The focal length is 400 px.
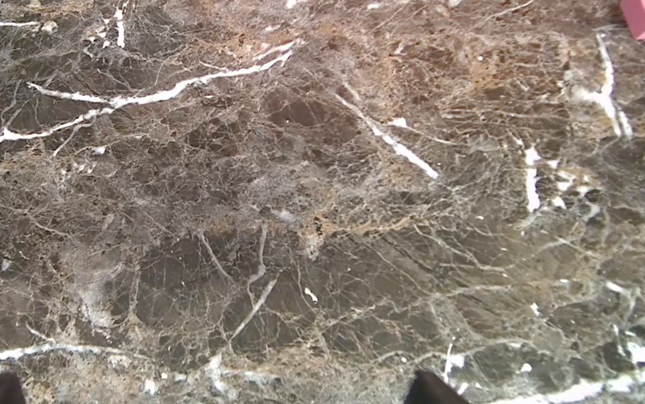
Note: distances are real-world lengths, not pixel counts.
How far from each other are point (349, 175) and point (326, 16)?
124 mm

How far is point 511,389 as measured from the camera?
0.260 m

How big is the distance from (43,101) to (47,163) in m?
0.055

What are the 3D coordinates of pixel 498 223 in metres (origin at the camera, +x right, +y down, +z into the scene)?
(0.100, 0.010, 0.283)

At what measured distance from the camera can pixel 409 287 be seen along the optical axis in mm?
270

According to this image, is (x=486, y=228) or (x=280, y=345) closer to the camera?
(x=280, y=345)

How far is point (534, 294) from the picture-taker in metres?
0.274

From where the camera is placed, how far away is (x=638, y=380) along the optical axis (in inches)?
10.50

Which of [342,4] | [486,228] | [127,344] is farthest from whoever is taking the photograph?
[342,4]

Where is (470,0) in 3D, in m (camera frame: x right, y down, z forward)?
(0.104, -0.140, 0.325)

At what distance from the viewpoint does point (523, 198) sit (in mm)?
289

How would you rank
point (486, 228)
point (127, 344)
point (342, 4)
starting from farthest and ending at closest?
point (342, 4)
point (486, 228)
point (127, 344)

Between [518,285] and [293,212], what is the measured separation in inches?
5.24

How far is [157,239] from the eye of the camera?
0.265m

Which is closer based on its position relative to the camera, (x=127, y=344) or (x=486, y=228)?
(x=127, y=344)

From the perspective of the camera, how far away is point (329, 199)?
280 mm

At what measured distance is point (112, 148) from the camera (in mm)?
279

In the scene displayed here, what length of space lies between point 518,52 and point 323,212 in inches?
6.73

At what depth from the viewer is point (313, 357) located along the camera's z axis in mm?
255

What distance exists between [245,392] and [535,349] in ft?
0.531

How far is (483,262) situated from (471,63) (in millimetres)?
129

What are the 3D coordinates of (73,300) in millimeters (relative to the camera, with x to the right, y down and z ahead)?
(-170, 65, 249)
